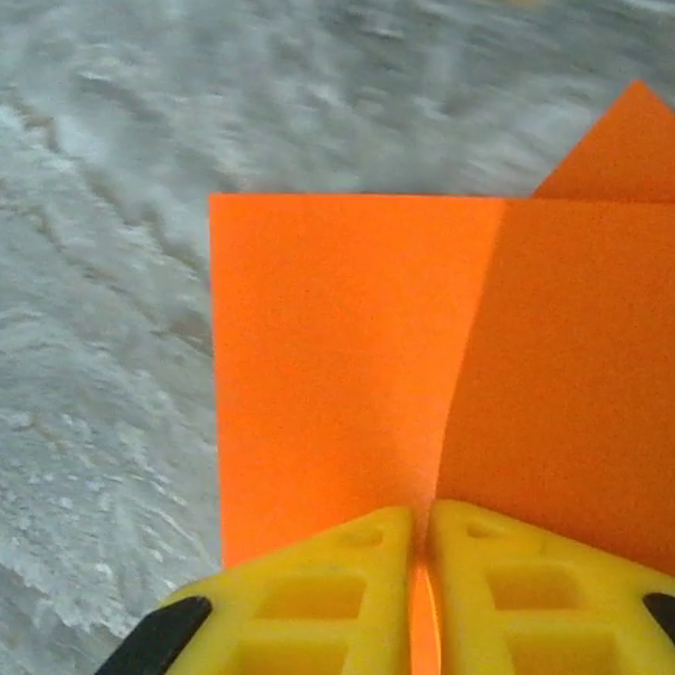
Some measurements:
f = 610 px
Side offset from my fingertips to the orange sheet at (x=349, y=298), in cm? Return JSON. Count right as positive.
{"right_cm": -1.2}
Robot, how far forward along the gripper's pointing direction is the orange sheet at (x=349, y=298) from your fingertips, in cm? Return JSON.
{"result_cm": 1.3}
